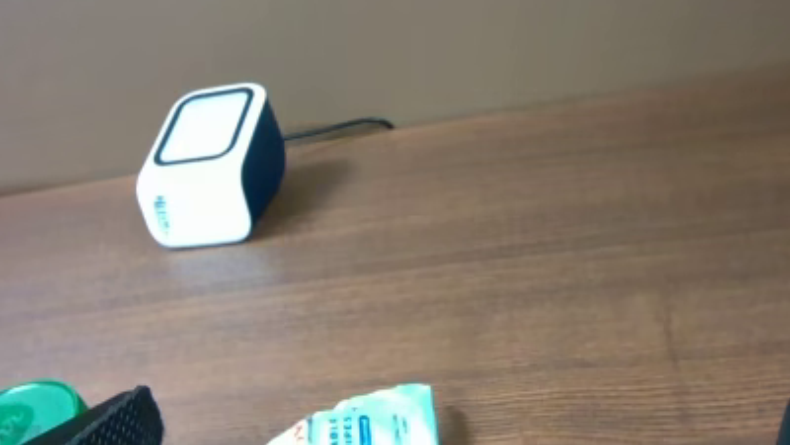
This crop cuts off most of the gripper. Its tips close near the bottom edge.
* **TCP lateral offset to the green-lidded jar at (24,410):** 17 cm left.
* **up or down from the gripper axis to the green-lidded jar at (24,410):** Down.
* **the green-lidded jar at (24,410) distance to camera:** 24 cm.
